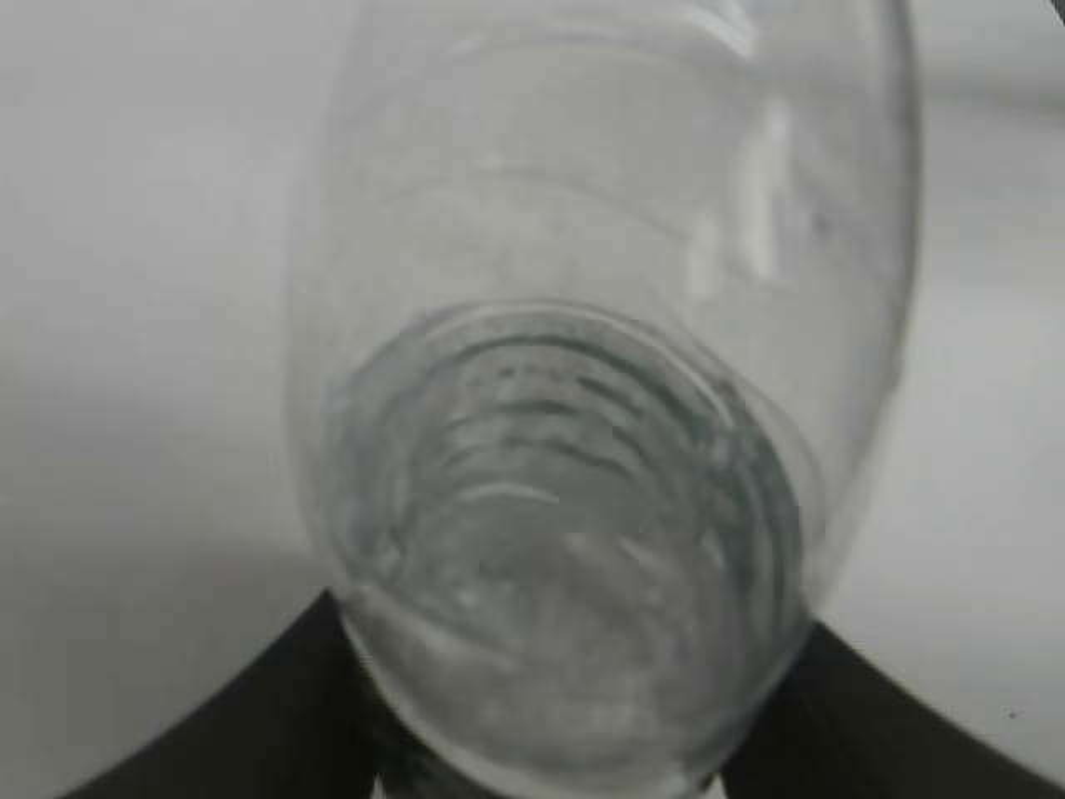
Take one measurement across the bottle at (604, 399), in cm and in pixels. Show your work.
Actual size ≈ 16.0 cm
Opposite edges: (290, 399), (886, 399)
Size in pixels = 886 - 290 = 596 px
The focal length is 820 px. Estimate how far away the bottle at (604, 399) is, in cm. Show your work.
Depth = focal length × actual size / size in pixels = 820 × 16.0 / 596 = 22.0 cm
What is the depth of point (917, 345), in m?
0.232
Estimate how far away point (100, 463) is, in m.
0.184
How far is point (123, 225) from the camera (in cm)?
24.4
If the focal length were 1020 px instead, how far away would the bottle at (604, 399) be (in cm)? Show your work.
Depth = focal length × actual size / size in pixels = 1020 × 16.0 / 596 = 27.4 cm
